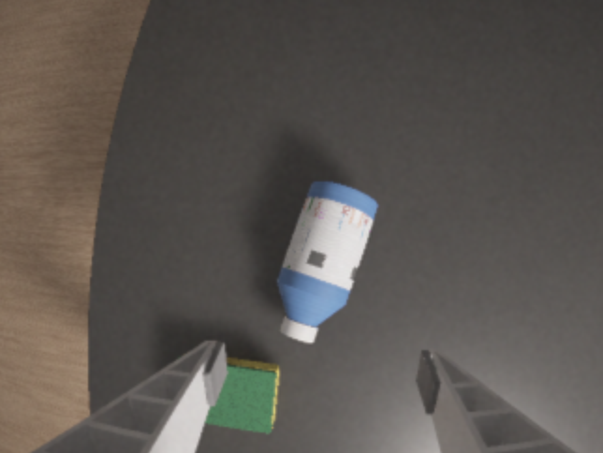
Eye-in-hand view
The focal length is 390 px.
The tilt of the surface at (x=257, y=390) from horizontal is 0°.
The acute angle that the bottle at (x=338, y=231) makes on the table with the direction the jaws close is 74°.
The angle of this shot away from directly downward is 9°.
